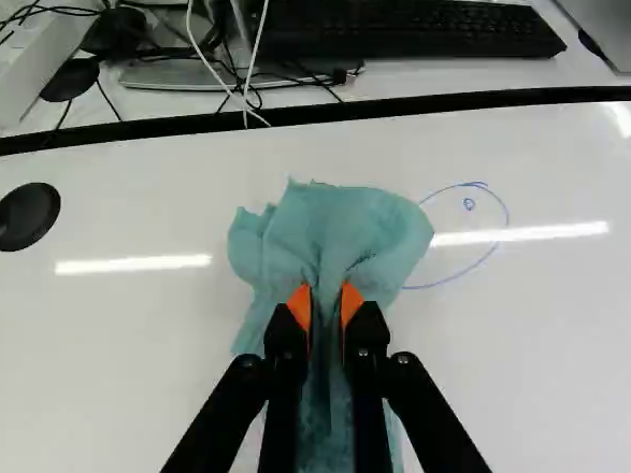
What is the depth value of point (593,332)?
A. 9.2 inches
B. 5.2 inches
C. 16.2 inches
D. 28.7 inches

A

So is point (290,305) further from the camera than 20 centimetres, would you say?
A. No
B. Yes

A

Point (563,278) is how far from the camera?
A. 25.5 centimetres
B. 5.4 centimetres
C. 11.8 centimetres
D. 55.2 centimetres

A

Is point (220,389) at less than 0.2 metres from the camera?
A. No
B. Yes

B

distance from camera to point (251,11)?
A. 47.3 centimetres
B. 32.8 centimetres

B

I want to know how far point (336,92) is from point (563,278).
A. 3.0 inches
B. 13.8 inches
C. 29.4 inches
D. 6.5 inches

B

